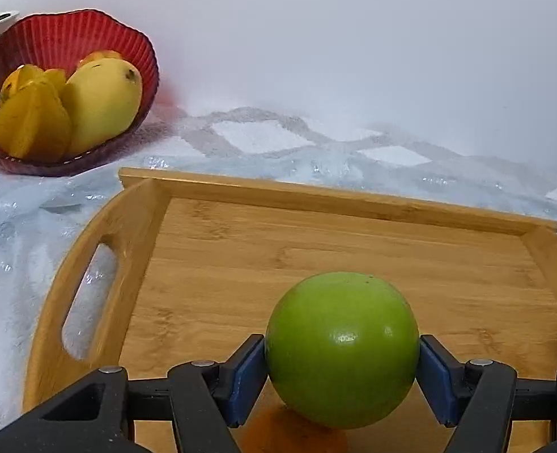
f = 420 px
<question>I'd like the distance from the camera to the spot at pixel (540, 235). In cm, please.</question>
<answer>31.8</answer>
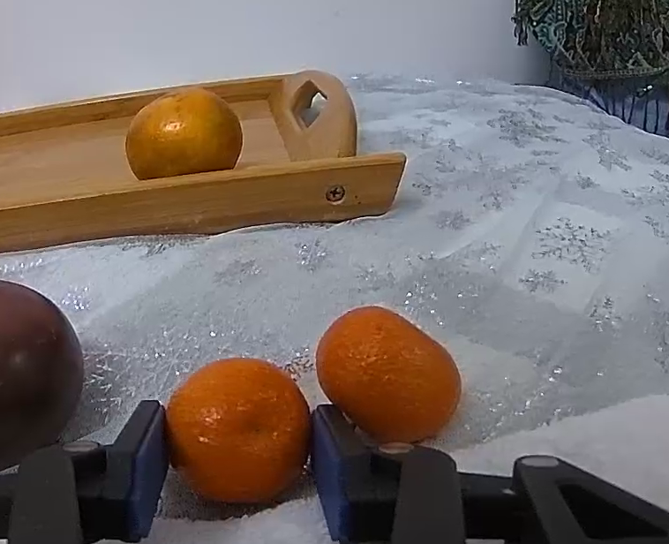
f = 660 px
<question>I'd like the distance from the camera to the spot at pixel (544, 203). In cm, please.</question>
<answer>30.2</answer>
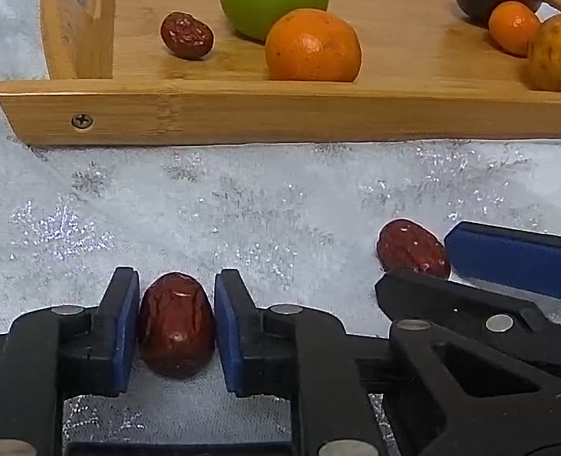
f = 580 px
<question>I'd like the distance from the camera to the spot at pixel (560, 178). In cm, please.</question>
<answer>25.2</answer>
